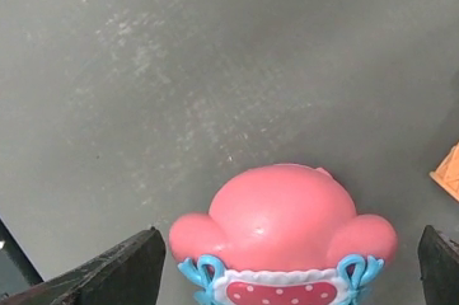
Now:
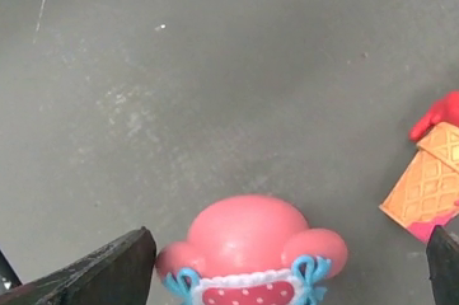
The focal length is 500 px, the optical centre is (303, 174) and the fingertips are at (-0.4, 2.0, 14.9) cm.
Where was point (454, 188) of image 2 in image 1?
out of view
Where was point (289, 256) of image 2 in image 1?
[335, 254]
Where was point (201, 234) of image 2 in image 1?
[226, 214]
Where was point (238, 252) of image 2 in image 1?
[272, 242]
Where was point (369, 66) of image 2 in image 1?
out of view
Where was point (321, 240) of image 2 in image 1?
[372, 235]
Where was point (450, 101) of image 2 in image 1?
out of view
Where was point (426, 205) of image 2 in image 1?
out of view
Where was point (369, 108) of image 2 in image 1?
[423, 52]
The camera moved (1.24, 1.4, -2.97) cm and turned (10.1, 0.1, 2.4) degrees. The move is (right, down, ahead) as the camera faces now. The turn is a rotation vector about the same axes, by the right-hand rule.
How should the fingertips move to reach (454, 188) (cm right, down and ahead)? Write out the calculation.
Same point in image 1: out of view, so can't triangulate
Estimated depth ≈ 17.0 cm
Right of the camera = (x − centre x) × depth ÷ focal length = (454 − 303) × 17.0 ÷ 500 = 5.1 cm
Down from the camera = (y − centre y) × depth ÷ focal length = (188 − 174) × 17.0 ÷ 500 = 0.5 cm
Offset = (right, down, depth) − fingertips = (5.1, 0.5, 17.0) − (-0.4, 2.0, 14.9) = (5.5, -1.5, 2.1) cm
If I closed now, would that point be between the fingertips? no
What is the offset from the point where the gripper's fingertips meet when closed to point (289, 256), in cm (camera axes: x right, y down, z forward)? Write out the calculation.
Same point in image 1: (335, 254)
Lens distortion: small
Without the rotation = (335, 254) rotated by (-10.1, -0.1, -2.4) degrees = (341, 346)
Disparity in y = 346 − 256 = 90 px
Pixels from centre = 346 − 174 = 172 px
Depth = (focal length × move down − pixels from centre × move ahead) ÷ disparity = (500 × 1.4 − 172 × (-2.97)) ÷ 90 = (700 − (-510.84)) ÷ 90 = 1210.84 ÷ 90 = 13.5 cm
Right of the camera = (x − centre x) × depth ÷ focal length = (289 − 303) × 13.5 ÷ 500 = -0.4 cm
Down from the camera = (y − centre y) × depth ÷ focal length = (256 − 174) × 13.5 ÷ 500 = 2.2 cm
Offset = (right, down, depth) − fingertips = (-0.4, 2.2, 13.5) − (-0.4, 2.0, 14.9) = (0.0, 0.2, -1.4) cm
If I closed now, would that point be between the fingertips? maybe
